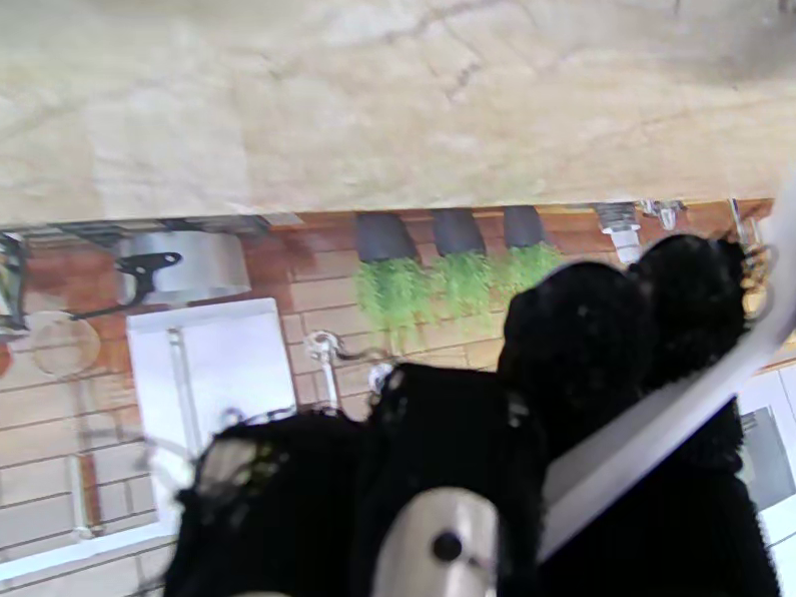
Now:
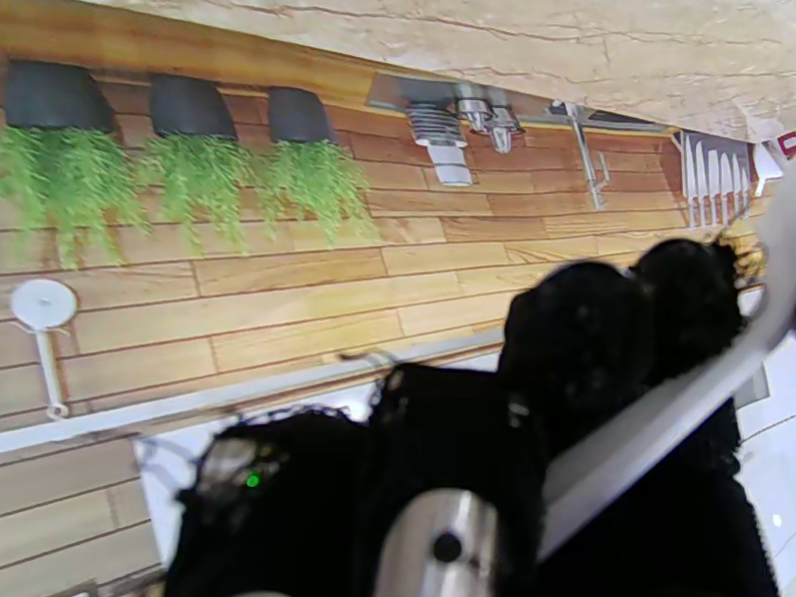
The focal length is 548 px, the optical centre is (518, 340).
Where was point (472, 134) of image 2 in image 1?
[644, 218]
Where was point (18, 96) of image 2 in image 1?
[364, 240]
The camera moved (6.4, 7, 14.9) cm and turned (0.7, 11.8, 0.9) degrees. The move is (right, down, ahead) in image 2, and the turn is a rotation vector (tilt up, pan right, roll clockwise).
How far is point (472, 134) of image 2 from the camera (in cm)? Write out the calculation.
In image 1: (644, 218)
Lens distortion: small
Corrected for the turn = (644, 218) rotated by (-0.7, -11.8, -0.9) degrees = (527, 227)
Shift in y = 227 - 134 = 93 px
Pixels from centre = 227 - 340 = -113 px
Depth = (focal length × move down - pixels from centre × move ahead) / shift = (548 × 7 - (-113) × 14.9) / 93 = (3836 - (-1683.7)) / 93 = 5519.7 / 93 = 59.4 cm
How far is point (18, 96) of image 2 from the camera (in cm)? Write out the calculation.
In image 1: (364, 240)
Lens distortion: too large to triangulate
Depth by eye ≈ 35.0 cm
